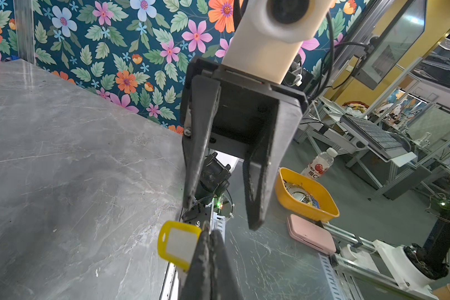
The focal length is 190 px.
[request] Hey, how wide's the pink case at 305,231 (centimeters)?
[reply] 7.7 centimeters or so.
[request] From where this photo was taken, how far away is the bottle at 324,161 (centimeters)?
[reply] Close to 80.8 centimeters.
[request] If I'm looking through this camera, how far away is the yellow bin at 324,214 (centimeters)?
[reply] 66.9 centimeters from the camera.
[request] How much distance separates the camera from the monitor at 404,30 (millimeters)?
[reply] Maybe 490 millimeters.
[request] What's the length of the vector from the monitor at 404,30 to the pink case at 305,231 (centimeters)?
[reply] 59.7 centimeters or so.
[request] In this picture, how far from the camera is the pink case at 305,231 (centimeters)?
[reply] Roughly 60.6 centimeters from the viewpoint.
